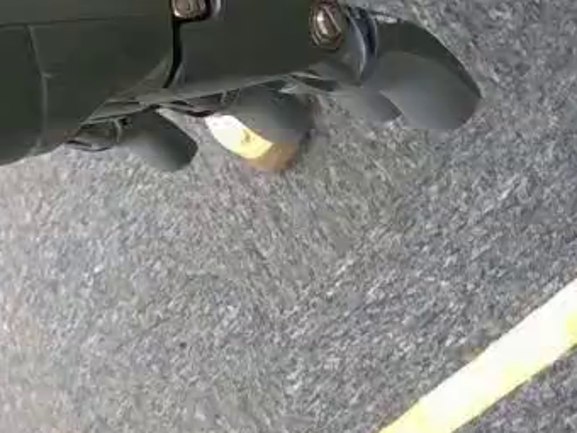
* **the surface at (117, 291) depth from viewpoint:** 39 in
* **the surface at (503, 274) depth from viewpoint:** 25 in
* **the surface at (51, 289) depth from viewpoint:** 44 in
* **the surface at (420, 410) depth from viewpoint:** 27 in
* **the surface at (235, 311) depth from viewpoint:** 34 in
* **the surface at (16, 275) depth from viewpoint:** 47 in
